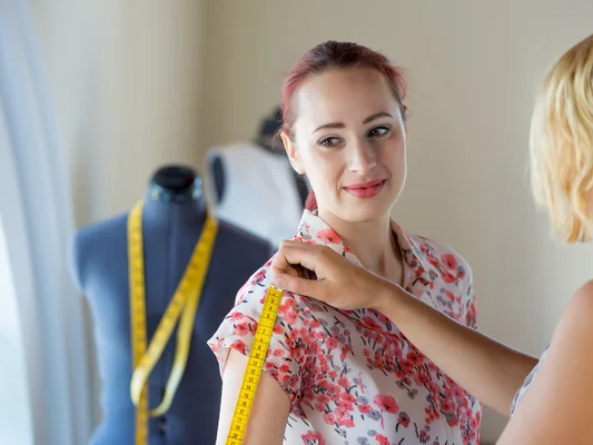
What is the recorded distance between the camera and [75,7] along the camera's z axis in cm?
333

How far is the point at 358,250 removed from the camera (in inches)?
62.9

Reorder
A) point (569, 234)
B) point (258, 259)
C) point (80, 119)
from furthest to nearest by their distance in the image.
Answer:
point (80, 119) → point (258, 259) → point (569, 234)

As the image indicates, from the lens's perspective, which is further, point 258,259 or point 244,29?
point 244,29

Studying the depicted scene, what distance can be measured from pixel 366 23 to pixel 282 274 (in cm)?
345

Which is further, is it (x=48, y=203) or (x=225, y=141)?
(x=225, y=141)

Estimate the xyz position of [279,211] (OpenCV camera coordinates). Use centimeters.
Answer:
(-7, -5, 379)

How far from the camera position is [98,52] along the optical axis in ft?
11.7

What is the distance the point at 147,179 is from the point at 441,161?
5.01ft

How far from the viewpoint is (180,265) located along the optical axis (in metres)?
2.55

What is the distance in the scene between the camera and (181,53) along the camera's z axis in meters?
4.62

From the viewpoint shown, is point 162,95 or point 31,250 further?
point 162,95

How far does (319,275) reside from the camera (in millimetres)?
1411

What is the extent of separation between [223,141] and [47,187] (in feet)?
6.72

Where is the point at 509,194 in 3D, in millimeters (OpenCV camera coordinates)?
(1099, -147, 4495)

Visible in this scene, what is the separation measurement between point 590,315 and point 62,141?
2.53 m

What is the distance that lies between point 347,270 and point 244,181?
7.87 ft

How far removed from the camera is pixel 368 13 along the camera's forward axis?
4.63 meters

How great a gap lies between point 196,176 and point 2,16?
788 millimetres

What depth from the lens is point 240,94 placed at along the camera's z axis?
486 cm

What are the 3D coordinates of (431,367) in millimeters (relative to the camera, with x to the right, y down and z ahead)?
(241, 260, 1557)

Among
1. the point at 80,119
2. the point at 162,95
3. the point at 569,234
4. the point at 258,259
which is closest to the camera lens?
the point at 569,234

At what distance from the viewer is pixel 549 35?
438cm
